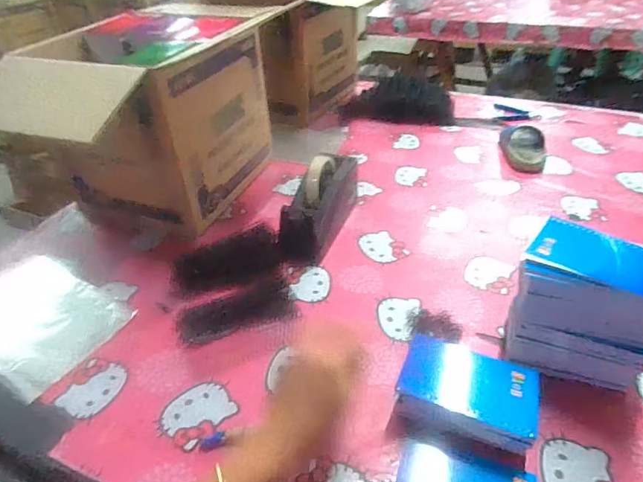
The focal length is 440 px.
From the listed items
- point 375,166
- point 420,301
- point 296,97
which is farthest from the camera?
point 296,97

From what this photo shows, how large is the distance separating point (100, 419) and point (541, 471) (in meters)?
0.487

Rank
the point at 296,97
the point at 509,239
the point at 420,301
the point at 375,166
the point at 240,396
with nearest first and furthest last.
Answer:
the point at 240,396 < the point at 420,301 < the point at 509,239 < the point at 375,166 < the point at 296,97

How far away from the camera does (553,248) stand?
0.473m

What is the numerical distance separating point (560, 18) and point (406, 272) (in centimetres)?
196.3

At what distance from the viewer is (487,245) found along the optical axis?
73.4 cm

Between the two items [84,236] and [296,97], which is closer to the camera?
[84,236]

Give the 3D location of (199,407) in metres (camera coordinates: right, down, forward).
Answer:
(-0.144, 0.197, 0.521)

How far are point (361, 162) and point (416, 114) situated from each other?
285mm

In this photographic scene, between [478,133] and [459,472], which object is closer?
[459,472]

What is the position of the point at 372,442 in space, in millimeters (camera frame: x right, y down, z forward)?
(55, 218, 477)

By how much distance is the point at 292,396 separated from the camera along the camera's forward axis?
396 millimetres

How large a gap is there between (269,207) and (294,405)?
48.8 centimetres

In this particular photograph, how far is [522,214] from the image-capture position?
2.613ft

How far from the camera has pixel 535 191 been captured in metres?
0.854

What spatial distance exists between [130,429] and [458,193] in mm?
680

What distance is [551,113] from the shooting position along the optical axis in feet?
3.737

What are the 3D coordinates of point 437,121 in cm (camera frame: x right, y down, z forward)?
(29.8, -30.8, 112.8)

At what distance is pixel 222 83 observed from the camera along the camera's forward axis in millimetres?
757

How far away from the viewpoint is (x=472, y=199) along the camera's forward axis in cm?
84.3

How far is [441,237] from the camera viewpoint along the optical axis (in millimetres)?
758

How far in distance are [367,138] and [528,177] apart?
0.372 meters

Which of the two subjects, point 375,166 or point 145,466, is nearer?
point 145,466
